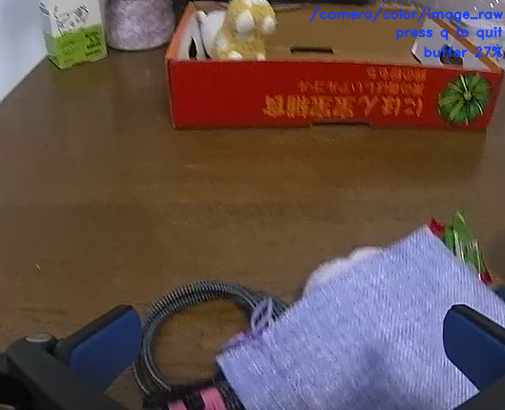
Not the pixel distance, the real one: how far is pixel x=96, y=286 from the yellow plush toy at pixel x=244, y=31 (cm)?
32.7
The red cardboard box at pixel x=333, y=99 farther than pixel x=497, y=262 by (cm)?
13.0
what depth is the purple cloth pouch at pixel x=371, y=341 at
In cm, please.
20.5
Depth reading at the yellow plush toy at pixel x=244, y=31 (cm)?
49.2
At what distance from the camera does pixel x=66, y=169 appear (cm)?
39.7
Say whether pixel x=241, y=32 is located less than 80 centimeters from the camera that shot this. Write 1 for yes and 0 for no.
1
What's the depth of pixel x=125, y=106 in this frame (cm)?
49.3
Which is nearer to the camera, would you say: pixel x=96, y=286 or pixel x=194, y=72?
pixel x=96, y=286
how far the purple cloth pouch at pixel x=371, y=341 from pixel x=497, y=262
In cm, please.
15.2
